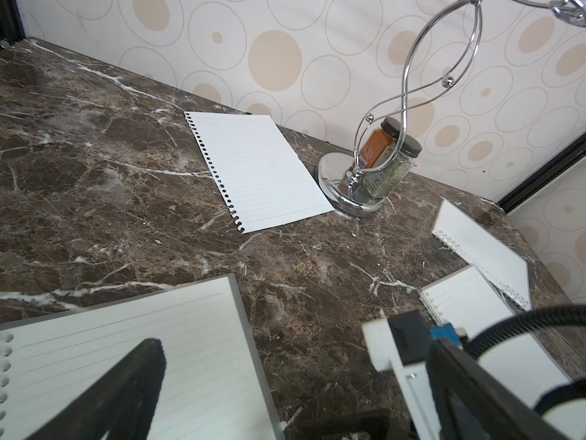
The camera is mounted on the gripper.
Which vertical edge of the frame is not the closest one to the green-herb jar located at (389, 174), left or right?
Left.
Is the orange-powder jar located at (379, 147) inside a full-height crop that spans from the image's right edge to the gripper?
Yes.
Would it be wrong to say the green-herb jar located at (389, 174) is in the left half of the picture?
Yes.
Scanning the gripper right-to-left across the camera view, does it line up with the orange-powder jar located at (379, 147) after or before crossing where it is now?
Before.
